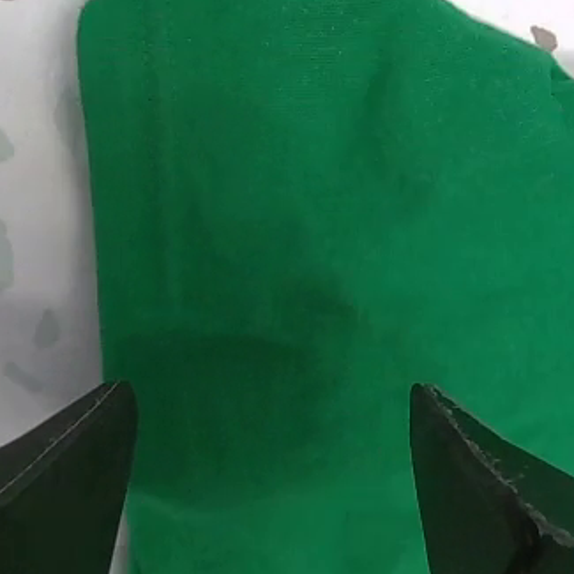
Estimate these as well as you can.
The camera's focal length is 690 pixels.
Question: Do you know how far the fingertips are from the green cloth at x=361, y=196?
Answer: roughly 0.058 meters

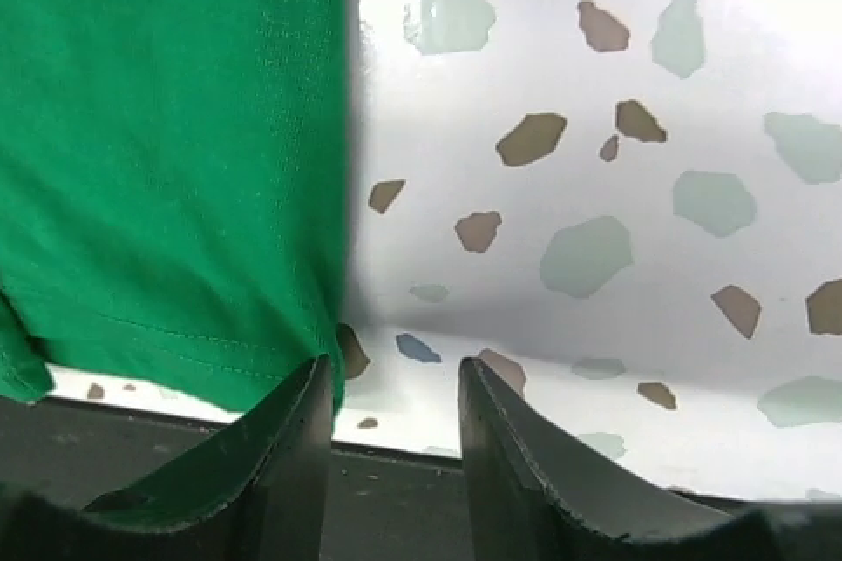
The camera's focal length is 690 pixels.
Question: Do you know how far the fingertips are from the green cloth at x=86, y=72?
Answer: roughly 0.089 meters

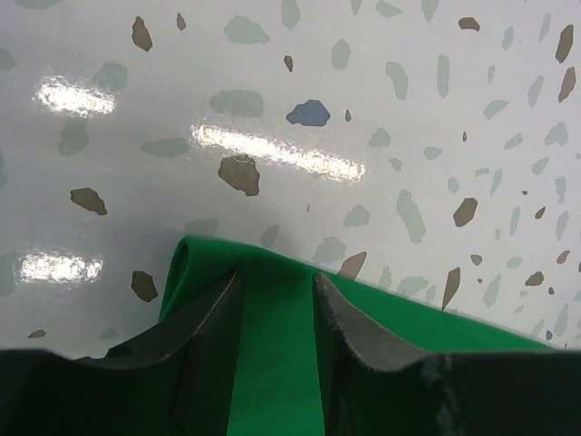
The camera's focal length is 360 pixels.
Question: Do you know how far the fingertips are from the green cloth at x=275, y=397?
Answer: roughly 0.071 meters

